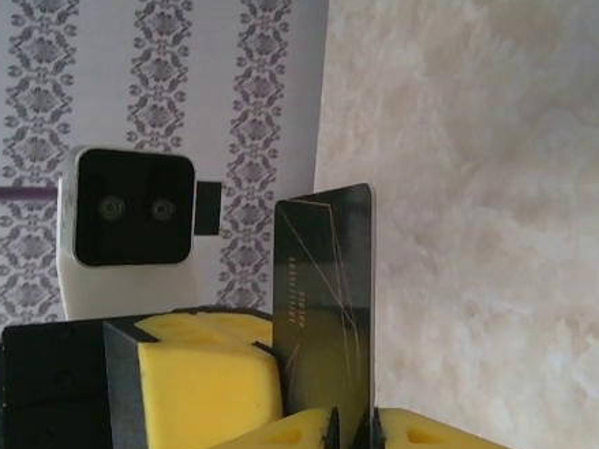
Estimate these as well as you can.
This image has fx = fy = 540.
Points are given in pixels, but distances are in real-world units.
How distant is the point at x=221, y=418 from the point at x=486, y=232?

It comes to 28.6 centimeters.

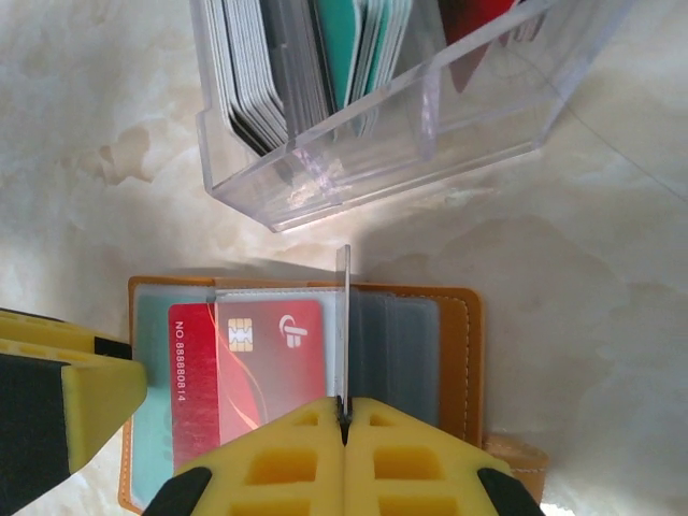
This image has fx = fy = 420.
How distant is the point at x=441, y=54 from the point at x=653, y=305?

It comes to 7.9 centimeters.

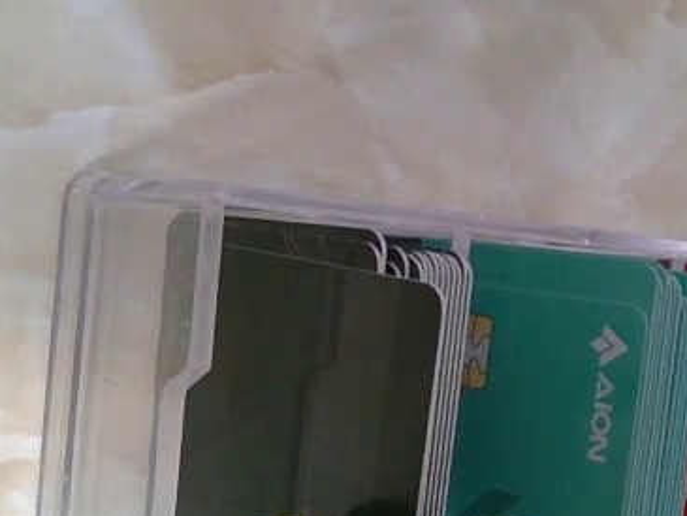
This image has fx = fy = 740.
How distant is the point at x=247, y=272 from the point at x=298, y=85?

It comes to 4.9 centimeters.

